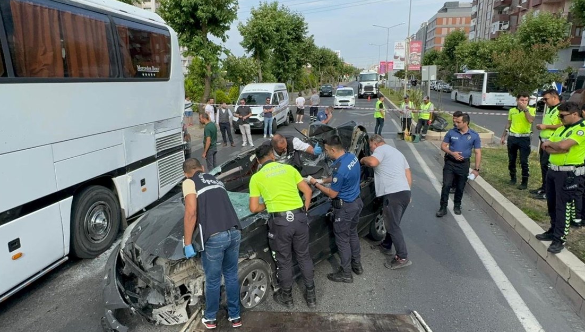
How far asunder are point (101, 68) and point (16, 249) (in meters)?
2.59

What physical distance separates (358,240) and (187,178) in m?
2.11

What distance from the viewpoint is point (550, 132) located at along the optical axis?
6367 millimetres

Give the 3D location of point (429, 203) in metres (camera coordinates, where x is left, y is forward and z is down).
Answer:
(-2.53, 6.94, 0.69)

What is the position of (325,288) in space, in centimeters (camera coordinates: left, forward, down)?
(-37, 417, 137)

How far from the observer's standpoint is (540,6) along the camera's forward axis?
4058 centimetres

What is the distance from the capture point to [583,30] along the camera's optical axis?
34616 millimetres

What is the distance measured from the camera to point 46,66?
4.26m

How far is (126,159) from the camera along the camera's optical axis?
5605 millimetres

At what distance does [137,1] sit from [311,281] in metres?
12.0

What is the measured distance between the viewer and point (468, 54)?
38978 mm

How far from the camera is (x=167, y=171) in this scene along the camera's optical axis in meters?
6.78

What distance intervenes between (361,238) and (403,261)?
820 millimetres

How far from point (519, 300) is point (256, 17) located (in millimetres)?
24521

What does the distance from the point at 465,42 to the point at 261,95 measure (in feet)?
119

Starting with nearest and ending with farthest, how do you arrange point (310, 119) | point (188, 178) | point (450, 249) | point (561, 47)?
point (188, 178) → point (450, 249) → point (561, 47) → point (310, 119)

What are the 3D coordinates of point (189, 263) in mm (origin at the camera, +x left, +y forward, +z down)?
(932, 3383, 882)

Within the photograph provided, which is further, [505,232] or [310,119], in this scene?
[310,119]

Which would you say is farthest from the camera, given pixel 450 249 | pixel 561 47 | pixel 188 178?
pixel 561 47

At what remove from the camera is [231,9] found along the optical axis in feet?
52.2

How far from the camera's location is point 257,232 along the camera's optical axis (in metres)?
3.62

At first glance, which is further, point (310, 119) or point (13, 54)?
point (310, 119)

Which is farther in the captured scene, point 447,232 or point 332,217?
point 447,232
